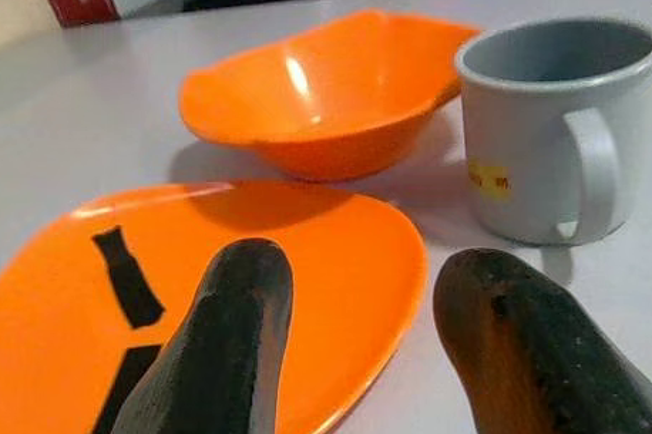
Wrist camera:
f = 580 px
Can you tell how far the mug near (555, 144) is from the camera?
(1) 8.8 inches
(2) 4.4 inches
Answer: (1) 8.8 inches
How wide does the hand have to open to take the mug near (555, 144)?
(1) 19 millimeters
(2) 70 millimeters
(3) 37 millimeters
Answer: (2) 70 millimeters
